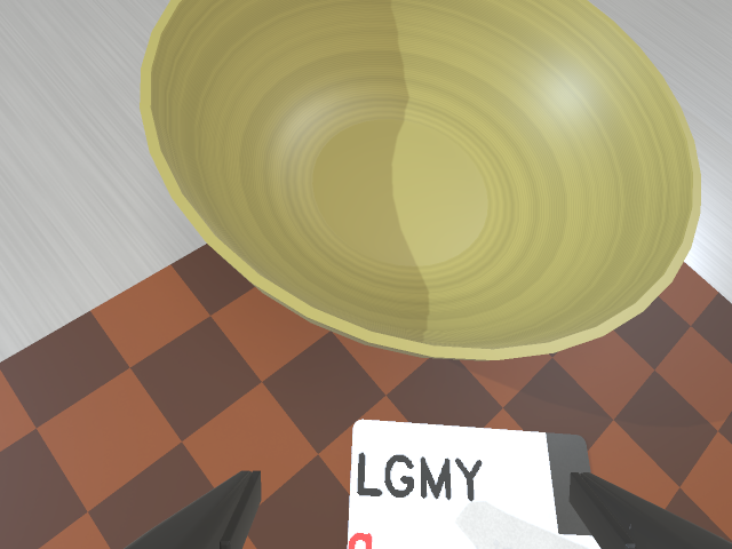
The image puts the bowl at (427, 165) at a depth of 0.227 meters.
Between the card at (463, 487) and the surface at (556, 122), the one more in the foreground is the card at (463, 487).
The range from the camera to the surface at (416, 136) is 0.234 meters.
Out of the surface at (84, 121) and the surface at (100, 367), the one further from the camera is the surface at (84, 121).
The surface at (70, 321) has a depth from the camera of 0.173 meters.
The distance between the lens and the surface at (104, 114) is 0.215 meters.
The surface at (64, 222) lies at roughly 0.189 meters from the camera.
